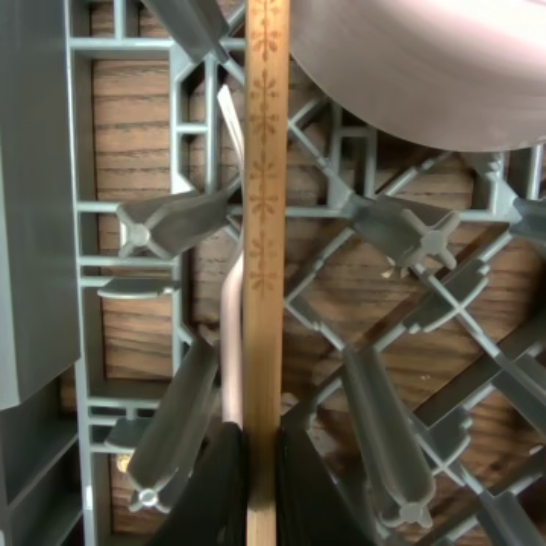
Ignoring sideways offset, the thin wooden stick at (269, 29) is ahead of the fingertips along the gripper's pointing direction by 1.9 centimeters.
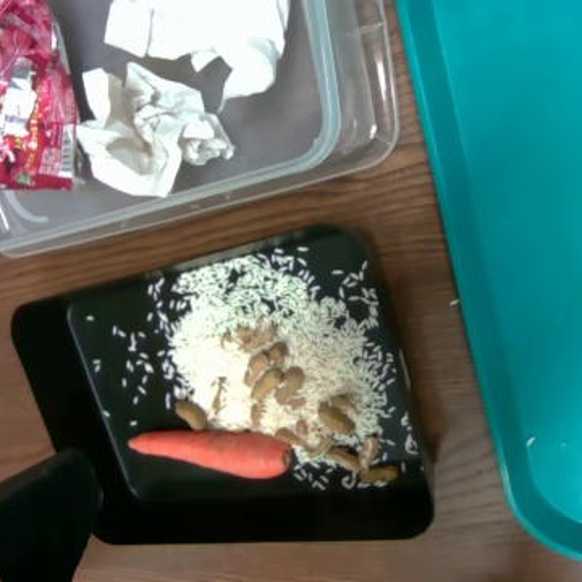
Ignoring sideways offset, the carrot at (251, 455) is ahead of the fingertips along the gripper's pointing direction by 19.2 centimeters.
